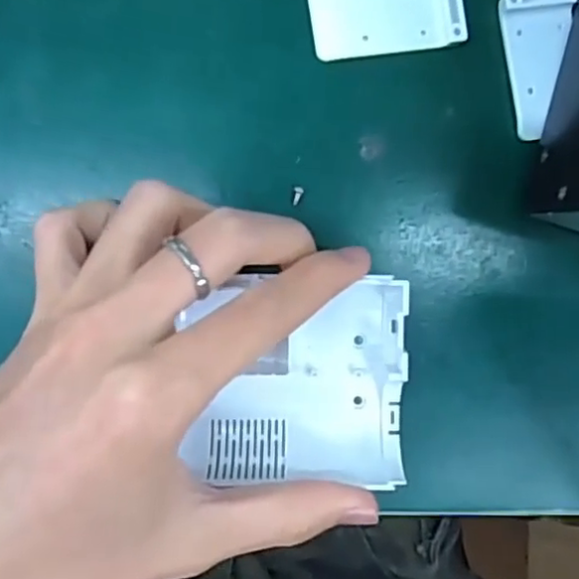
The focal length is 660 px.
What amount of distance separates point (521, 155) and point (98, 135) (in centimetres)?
15.6

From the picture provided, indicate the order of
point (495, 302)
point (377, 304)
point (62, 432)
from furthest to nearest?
point (495, 302)
point (377, 304)
point (62, 432)

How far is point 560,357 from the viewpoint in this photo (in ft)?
0.853

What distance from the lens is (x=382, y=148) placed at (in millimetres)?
242

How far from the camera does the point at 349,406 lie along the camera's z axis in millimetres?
233

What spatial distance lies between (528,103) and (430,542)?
227 mm

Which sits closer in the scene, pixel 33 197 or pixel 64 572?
pixel 64 572

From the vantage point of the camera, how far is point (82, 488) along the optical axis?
6.49 inches

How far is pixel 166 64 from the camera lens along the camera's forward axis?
23.4cm

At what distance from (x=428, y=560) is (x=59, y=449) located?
242 millimetres

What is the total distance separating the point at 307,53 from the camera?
0.771ft

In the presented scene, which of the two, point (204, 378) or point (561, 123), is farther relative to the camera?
point (561, 123)

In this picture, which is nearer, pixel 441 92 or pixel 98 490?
pixel 98 490

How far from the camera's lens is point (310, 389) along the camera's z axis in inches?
9.14

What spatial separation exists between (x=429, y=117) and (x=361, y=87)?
1.13 inches

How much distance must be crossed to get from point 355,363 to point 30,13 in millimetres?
166

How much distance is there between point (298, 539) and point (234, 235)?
0.093 meters

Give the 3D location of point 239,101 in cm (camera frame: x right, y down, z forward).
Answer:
(-1.8, -6.9, 23.8)

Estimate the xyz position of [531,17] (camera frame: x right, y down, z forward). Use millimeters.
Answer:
(91, -102, 238)

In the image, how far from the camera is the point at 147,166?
0.236 m

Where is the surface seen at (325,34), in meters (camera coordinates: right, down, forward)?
(0.013, -0.093, 0.233)

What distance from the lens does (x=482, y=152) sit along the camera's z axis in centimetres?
24.5

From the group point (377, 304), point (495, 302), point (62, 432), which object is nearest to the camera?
point (62, 432)
